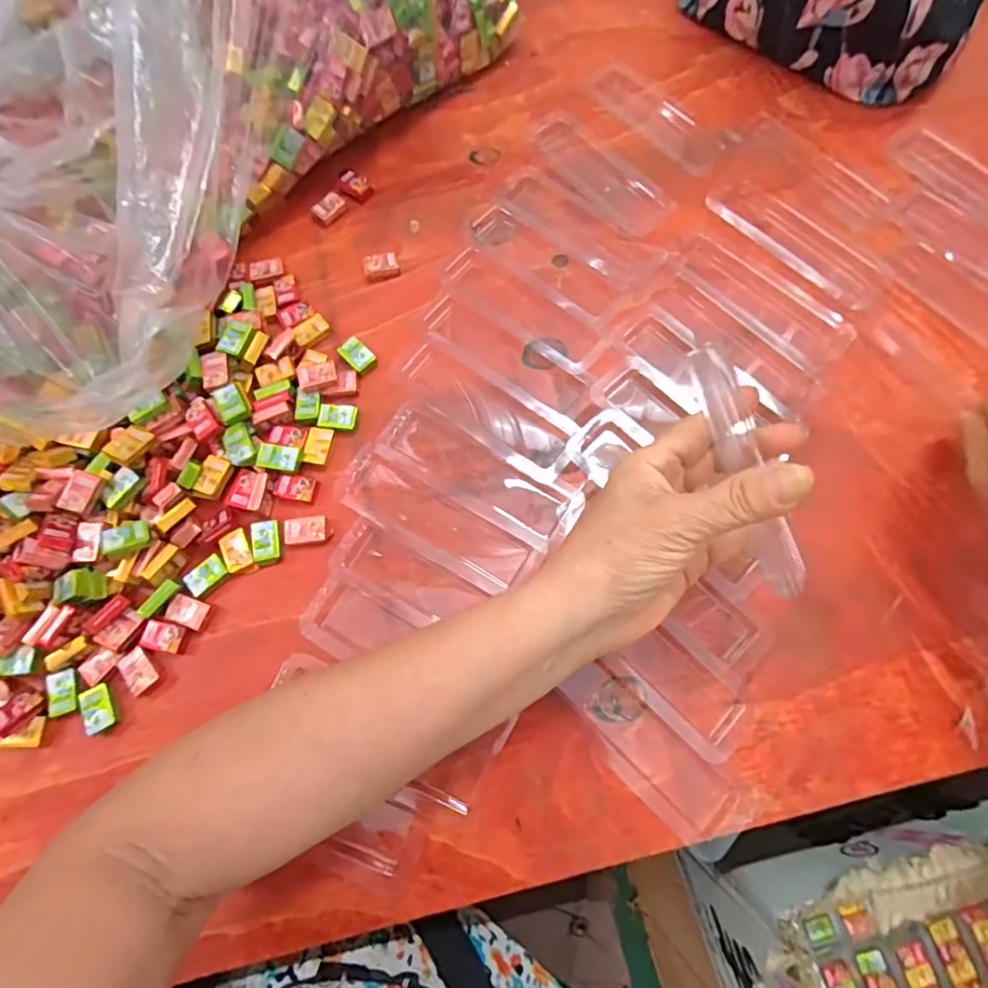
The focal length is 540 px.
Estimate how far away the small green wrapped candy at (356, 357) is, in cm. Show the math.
Endpoints: (344, 342), (372, 368)
True size ~ 2.7 cm
Size in pixels = sqrt((372 - 344)**2 + (368 - 342)**2) = 38 px
Distance from the camera = focal length * true size / size in pixels = 540 * 2.7 / 38 = 38.4 cm
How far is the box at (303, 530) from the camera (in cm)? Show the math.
Endpoints: (282, 534), (328, 529)
True size ~ 2.9 cm
Size in pixels = sqrt((328 - 282)**2 + (534 - 529)**2) = 46 px
Distance from the camera = focal length * true size / size in pixels = 540 * 2.9 / 46 = 34.0 cm
